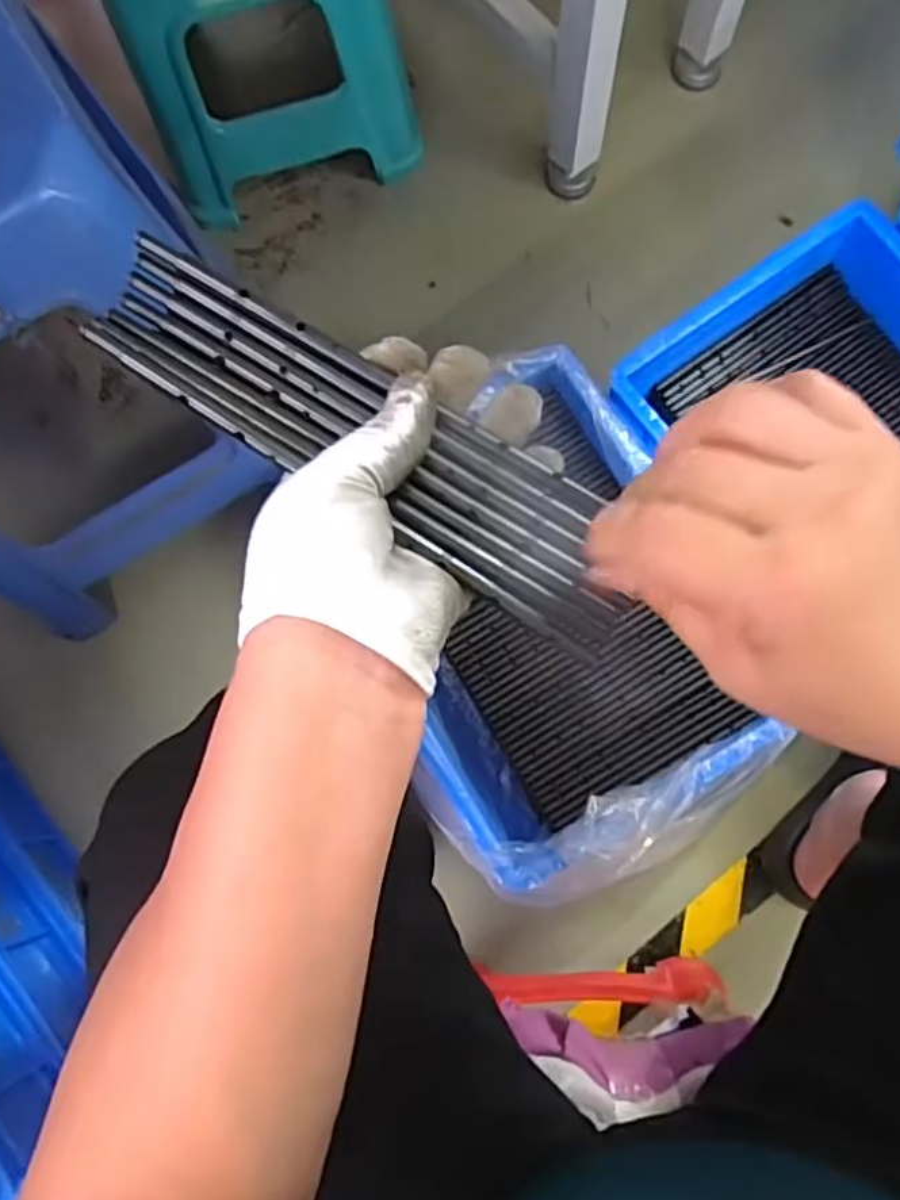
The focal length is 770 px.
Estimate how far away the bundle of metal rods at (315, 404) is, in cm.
29.4
